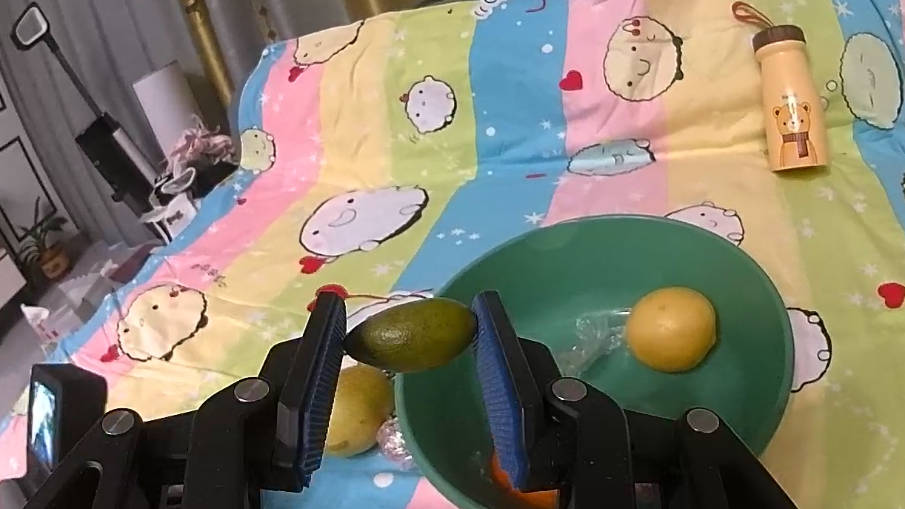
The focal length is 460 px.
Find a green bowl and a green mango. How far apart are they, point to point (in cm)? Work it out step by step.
Green bowl: at (567, 250), depth ≈ 29.0 cm
Green mango: at (412, 335), depth ≈ 10.8 cm
Gap in the image plane ≈ 10.6 cm
Depth gap = 29.0 − 10.8 = 18.2 cm
Distance = √(gap in the image plane² + depth gap²) = √(10.6² + 18.2²) = 21.1 cm
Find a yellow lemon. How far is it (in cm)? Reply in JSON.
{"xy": [669, 329], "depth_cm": 22.1}
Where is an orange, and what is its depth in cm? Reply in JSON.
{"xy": [532, 499], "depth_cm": 17.2}
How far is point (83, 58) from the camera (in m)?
1.437
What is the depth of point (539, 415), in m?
0.072
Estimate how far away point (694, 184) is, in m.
0.384
